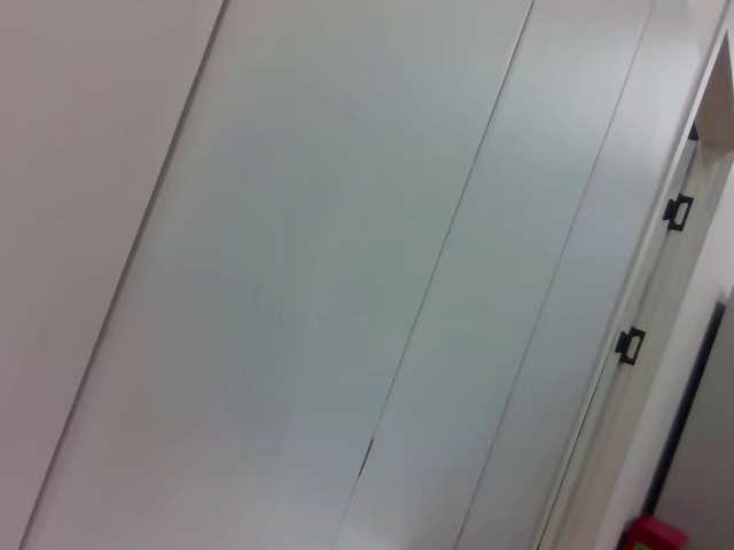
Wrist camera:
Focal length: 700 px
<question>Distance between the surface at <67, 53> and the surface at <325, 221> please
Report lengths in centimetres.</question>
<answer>Roughly 24 cm</answer>
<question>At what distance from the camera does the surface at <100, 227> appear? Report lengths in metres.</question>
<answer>Roughly 0.40 m</answer>
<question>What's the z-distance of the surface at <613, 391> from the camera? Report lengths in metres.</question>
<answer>Roughly 2.02 m</answer>
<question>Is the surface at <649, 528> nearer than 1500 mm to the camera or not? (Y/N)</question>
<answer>N</answer>
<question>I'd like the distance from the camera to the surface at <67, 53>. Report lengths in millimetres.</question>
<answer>Roughly 357 mm</answer>
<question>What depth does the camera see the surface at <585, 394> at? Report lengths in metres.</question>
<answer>Roughly 1.32 m</answer>
